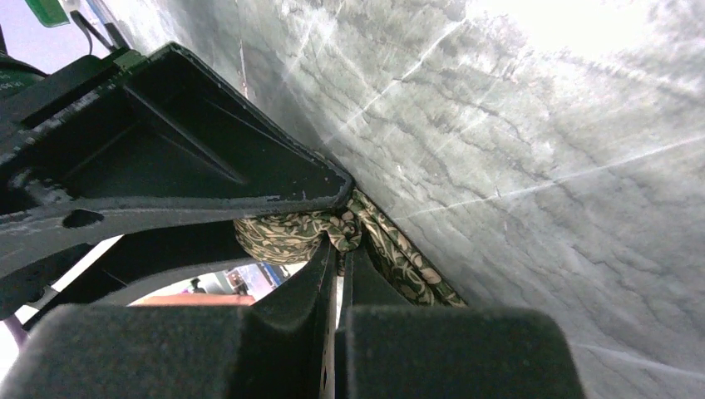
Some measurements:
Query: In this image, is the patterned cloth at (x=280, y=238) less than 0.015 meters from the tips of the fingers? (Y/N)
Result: N
